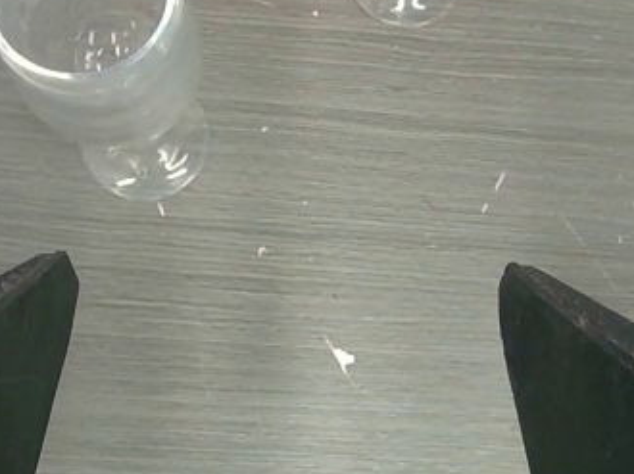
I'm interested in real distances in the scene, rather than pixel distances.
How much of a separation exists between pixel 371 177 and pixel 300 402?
0.404ft

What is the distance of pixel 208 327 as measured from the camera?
387 mm

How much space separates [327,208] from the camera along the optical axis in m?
0.401

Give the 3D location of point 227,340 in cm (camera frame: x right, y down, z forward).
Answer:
(-4.6, 5.3, 38.7)

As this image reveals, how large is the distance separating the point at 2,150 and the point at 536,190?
0.941 ft

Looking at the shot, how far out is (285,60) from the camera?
1.340 ft

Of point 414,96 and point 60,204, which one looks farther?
point 414,96

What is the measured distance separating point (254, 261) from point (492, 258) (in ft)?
0.418

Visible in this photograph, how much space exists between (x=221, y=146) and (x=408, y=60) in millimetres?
115

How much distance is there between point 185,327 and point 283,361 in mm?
53

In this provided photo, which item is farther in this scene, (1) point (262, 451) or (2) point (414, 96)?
(2) point (414, 96)

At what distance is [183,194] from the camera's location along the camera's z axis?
1.291 feet

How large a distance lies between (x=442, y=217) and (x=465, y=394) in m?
0.093

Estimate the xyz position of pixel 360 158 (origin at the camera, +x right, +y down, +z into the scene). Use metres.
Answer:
(0.023, -0.043, 0.406)

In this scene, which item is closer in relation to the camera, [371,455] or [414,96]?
[371,455]

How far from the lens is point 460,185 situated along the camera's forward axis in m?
0.411

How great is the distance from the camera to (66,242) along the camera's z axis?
38.4cm

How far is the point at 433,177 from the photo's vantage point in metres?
0.410

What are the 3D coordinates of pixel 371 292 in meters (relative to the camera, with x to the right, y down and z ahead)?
(0.028, 0.029, 0.398)

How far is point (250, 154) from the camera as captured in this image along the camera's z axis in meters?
0.400

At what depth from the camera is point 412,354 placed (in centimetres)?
39.7
